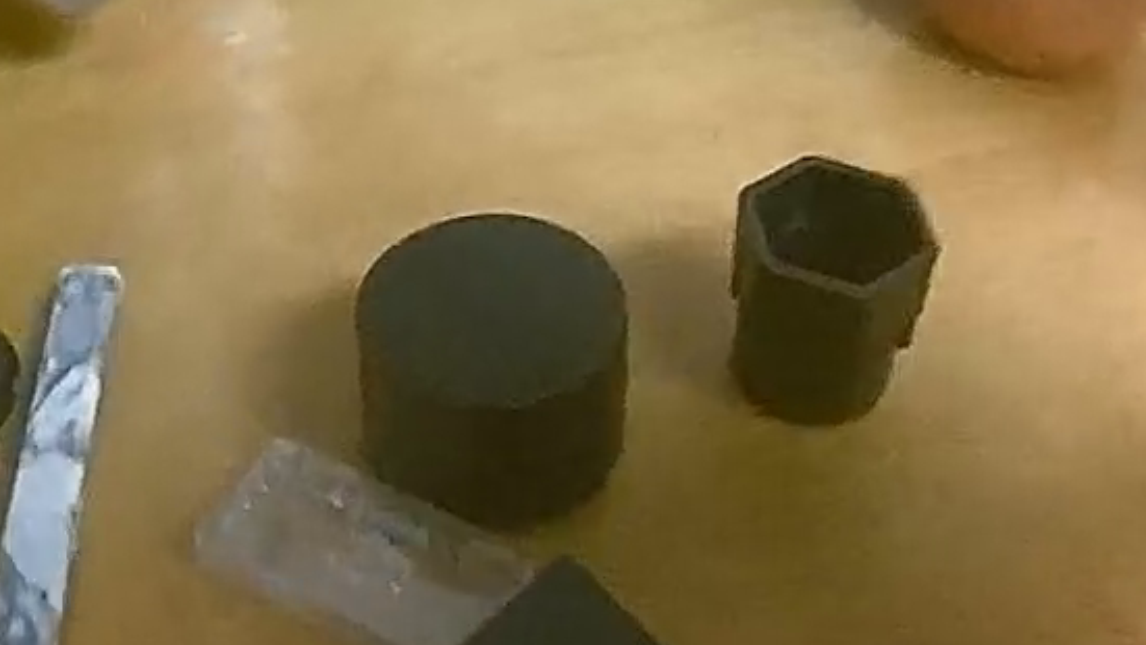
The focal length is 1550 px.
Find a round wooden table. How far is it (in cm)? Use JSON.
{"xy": [196, 98], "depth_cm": 44.2}
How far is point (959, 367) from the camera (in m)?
0.357
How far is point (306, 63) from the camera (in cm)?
45.1
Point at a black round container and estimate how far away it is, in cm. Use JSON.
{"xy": [496, 365], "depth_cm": 31.0}
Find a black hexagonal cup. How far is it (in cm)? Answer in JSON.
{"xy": [835, 292], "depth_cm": 31.2}
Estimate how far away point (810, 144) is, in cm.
41.3
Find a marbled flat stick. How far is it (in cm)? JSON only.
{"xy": [50, 508], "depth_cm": 33.5}
